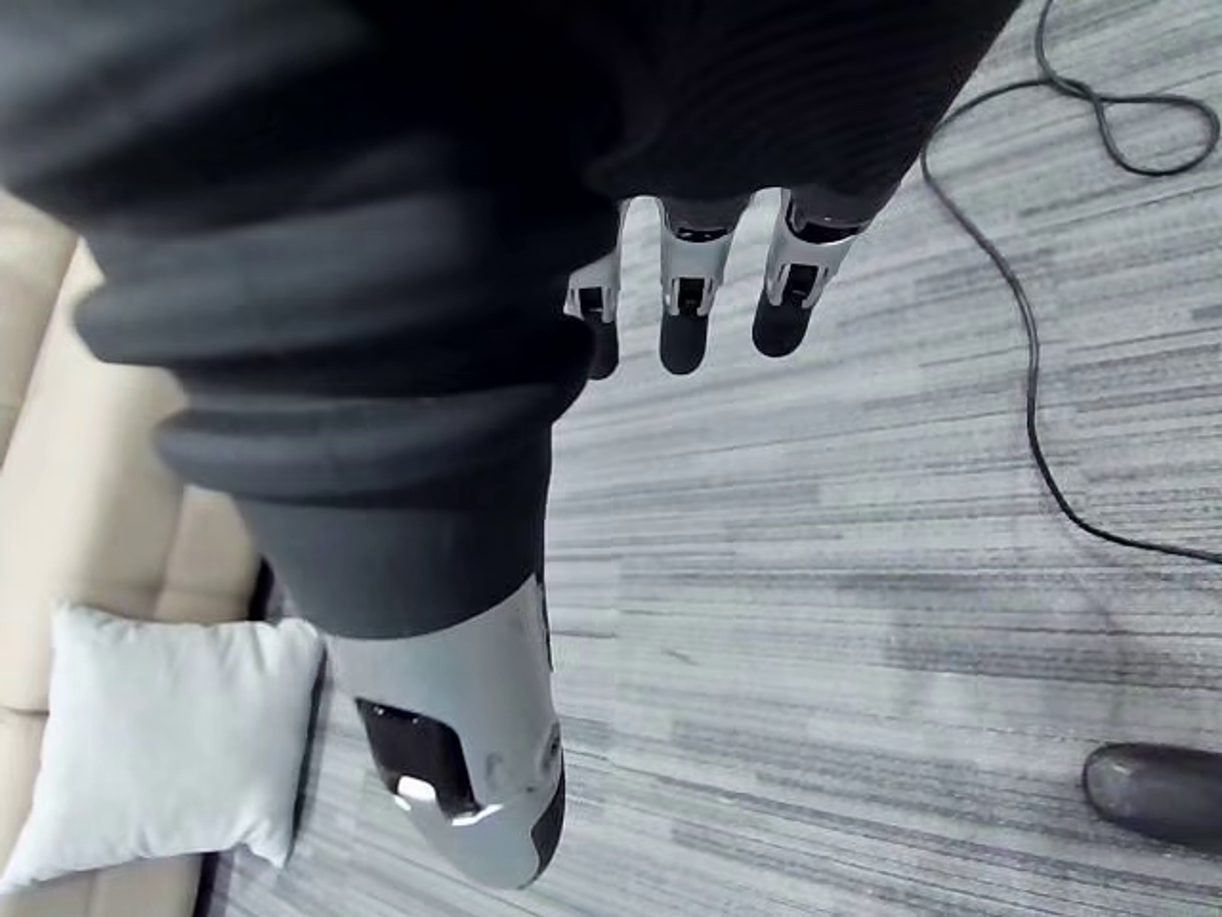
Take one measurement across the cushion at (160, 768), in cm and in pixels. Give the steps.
True size ~ 38.9 cm
Opposite edges: (155, 857), (170, 624)
Size in the image = sqrt((170 - 155)**2 + (857 - 624)**2) = 233 px
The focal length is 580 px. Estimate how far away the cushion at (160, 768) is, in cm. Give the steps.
Depth = focal length * true size / size in the image = 580 * 38.9 / 233 = 96.8 cm
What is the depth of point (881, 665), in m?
0.581
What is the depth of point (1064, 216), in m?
0.590
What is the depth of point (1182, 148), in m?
0.544
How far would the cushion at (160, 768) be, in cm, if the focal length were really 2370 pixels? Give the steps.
Depth = focal length * true size / size in the image = 2370 * 38.9 / 233 = 395.7 cm
